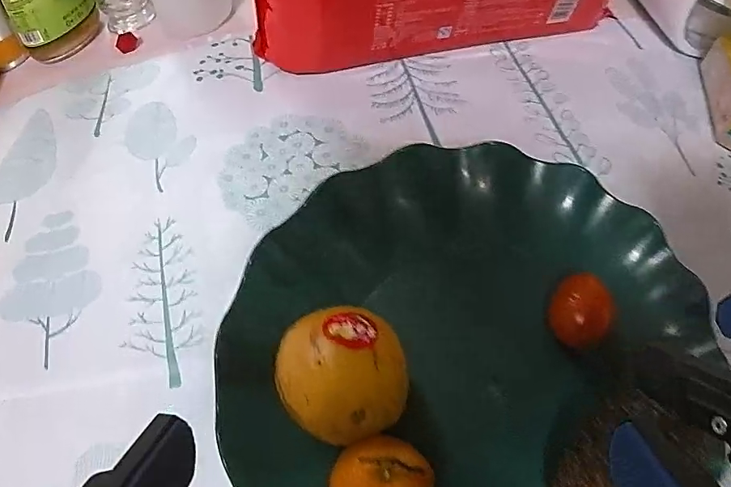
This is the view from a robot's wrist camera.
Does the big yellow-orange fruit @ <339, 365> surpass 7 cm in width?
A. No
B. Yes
A
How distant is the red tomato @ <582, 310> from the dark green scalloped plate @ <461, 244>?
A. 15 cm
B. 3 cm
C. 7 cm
C
